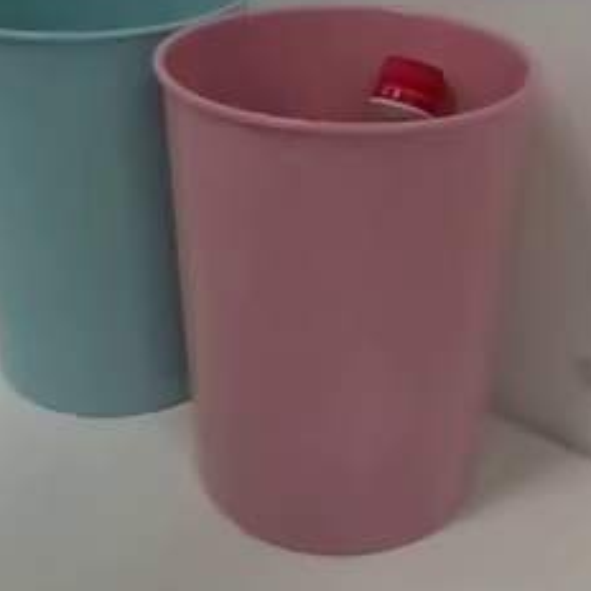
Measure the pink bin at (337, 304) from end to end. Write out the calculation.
Actual size: about 26.4 cm
Edge pixels: (343, 8), (343, 551)
Size in the image = 551 - 8 = 543 px
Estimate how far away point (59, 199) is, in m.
0.489
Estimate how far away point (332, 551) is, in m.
0.472
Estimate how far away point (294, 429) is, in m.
0.441
